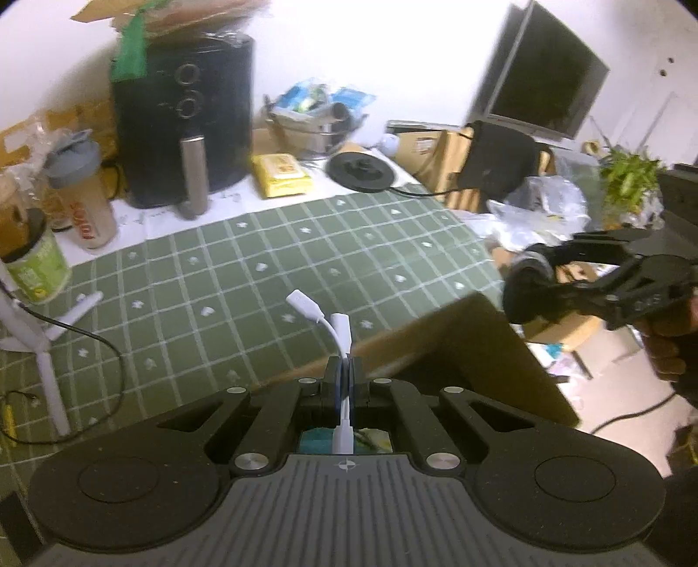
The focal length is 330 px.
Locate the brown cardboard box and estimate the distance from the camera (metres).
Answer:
[458,345], 0.321 metres

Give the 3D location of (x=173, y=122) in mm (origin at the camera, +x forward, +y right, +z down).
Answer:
(382, -256, -249)

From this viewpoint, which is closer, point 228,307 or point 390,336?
point 390,336

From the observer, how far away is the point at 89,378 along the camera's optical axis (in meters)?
0.301

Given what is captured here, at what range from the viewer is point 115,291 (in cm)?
38.5

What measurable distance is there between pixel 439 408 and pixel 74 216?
51.3cm

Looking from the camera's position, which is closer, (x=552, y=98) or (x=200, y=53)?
(x=200, y=53)

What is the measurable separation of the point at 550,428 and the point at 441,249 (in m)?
0.537

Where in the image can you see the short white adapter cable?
[338,332]

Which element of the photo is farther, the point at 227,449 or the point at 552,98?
the point at 552,98

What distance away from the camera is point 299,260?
0.489 m

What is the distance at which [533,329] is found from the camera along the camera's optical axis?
61.2cm

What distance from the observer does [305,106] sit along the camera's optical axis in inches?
21.89

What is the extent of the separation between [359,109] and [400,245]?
31.7 centimetres

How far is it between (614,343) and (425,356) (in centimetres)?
173.4

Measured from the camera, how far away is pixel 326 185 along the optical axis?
0.626m

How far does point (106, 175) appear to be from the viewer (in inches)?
20.88

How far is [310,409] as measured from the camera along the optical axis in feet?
0.325

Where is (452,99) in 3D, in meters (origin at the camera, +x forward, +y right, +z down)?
(1.041, 0.407, -0.734)
